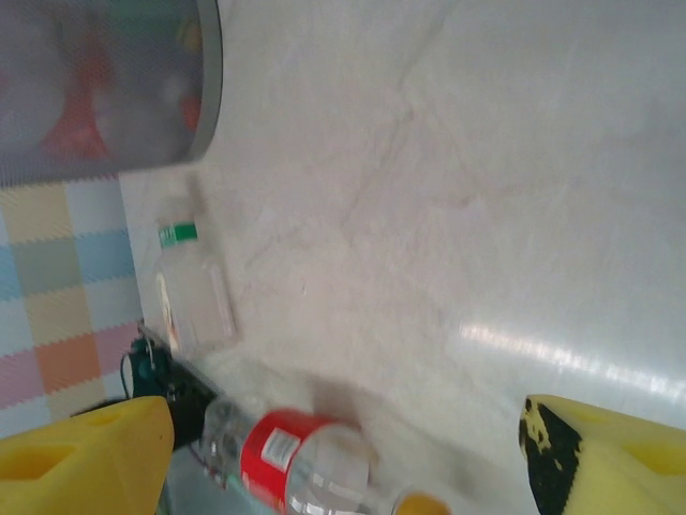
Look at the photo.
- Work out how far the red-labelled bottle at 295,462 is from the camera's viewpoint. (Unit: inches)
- 10.4 inches
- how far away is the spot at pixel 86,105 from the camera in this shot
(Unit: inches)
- 12.0 inches
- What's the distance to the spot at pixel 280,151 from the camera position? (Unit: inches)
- 12.4 inches
